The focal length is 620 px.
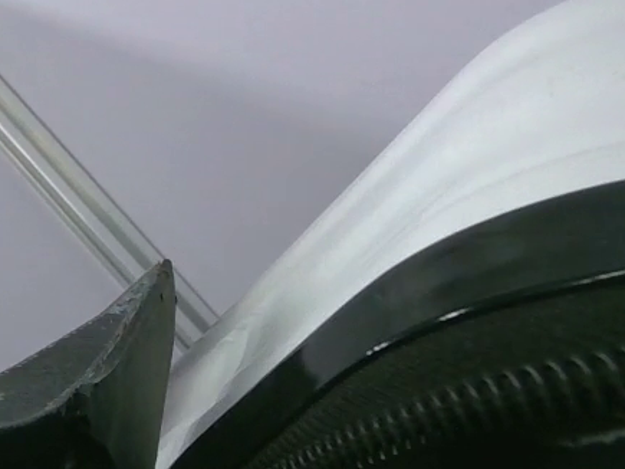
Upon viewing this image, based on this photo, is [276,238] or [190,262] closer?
[276,238]

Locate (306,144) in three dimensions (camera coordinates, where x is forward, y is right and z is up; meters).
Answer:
(0.346, -0.004, 0.050)

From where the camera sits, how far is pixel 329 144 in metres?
0.337

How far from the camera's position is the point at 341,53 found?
0.300m

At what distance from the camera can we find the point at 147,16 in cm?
36.4

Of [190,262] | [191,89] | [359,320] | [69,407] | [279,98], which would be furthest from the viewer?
[190,262]

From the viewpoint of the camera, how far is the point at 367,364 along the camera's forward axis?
83 millimetres

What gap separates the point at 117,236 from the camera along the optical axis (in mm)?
487

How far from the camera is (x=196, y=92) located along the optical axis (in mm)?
375

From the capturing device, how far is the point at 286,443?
0.286ft

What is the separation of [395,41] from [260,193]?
0.145 meters

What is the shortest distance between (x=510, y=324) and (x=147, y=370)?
0.206ft

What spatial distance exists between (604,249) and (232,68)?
0.301 meters

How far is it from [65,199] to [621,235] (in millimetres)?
471

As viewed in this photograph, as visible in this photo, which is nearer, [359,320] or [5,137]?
[359,320]

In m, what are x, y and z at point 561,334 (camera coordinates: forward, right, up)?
(0.069, 0.026, -0.011)

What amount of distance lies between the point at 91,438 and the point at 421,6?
9.28 inches

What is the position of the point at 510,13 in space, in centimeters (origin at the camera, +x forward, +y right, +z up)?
(24.1, 7.6, 8.5)

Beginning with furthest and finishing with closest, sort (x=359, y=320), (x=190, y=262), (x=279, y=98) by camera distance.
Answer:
(x=190, y=262) > (x=279, y=98) > (x=359, y=320)

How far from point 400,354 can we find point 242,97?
29.6 centimetres

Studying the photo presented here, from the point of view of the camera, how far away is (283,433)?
88 mm

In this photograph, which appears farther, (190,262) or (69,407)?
(190,262)

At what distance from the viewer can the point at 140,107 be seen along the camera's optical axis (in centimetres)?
41.5
